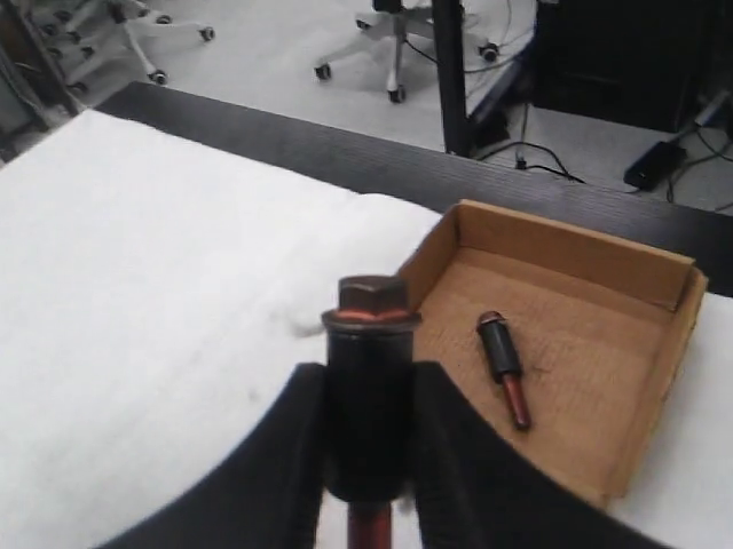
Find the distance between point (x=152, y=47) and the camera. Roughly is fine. 2.5m
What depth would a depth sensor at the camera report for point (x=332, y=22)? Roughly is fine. 2.3m
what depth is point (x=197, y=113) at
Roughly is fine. 0.6m
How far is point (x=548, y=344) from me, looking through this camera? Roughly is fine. 0.3m
